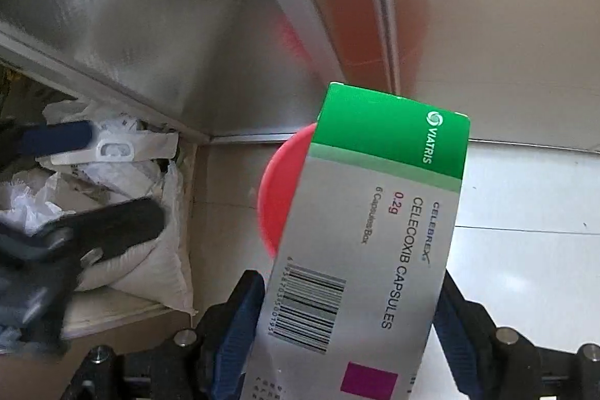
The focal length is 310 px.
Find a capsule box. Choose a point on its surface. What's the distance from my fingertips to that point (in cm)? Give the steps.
Where the fingertips would meet: at (349, 279), depth ≈ 12.9 cm
Capsule box: at (370, 254), depth ≈ 9.4 cm
Forward = object depth − fingertip depth = 9.4 − 12.9 = -3.5 cm
Right of the fingertips ≈ 0.6 cm
Down from the fingertips ≈ -1.8 cm
Distance = √(forward² + right² + down²) = √((-3.5)² + 0.6² + (-1.8)²) = 4.0 cm
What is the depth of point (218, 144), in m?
0.640
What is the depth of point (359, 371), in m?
0.087
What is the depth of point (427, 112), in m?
0.102
